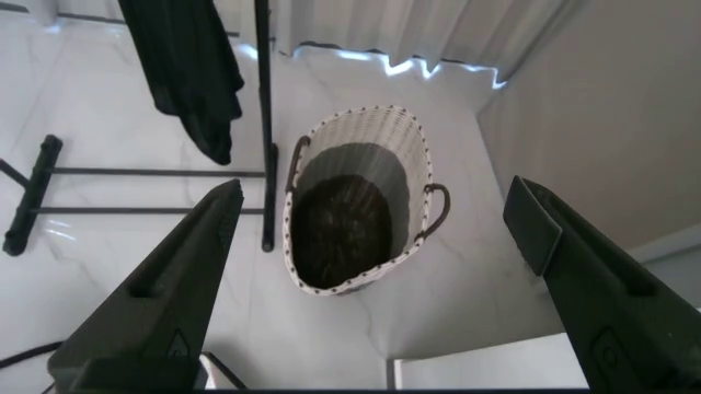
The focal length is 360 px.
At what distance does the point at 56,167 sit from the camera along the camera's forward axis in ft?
3.71

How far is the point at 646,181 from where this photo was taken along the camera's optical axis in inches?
35.62

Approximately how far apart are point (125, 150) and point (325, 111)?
729 millimetres

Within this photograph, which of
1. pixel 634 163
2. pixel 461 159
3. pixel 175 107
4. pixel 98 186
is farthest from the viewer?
pixel 461 159

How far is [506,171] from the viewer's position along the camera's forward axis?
1399mm

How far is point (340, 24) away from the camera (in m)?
1.42

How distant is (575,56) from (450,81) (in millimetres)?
540

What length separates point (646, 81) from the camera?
92.7 cm

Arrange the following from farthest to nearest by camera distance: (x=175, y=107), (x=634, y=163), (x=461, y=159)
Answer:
(x=461, y=159), (x=634, y=163), (x=175, y=107)

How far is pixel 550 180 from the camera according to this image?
3.918ft

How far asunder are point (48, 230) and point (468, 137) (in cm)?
151.5

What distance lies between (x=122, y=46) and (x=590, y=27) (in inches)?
66.16

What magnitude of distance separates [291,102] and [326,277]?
71.5 centimetres

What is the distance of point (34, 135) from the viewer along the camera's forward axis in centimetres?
117.4

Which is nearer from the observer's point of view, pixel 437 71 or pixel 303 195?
pixel 303 195

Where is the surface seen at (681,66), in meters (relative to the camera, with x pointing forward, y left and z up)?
(0.854, -0.807, 0.317)

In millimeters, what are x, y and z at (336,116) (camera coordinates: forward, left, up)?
(847, 28, 191)

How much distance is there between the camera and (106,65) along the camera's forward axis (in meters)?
1.34

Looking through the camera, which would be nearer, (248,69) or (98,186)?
(98,186)

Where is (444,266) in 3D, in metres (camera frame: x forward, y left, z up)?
(1.213, -0.325, -0.236)

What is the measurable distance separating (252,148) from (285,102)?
24.8 cm

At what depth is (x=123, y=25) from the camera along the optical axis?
142.3cm
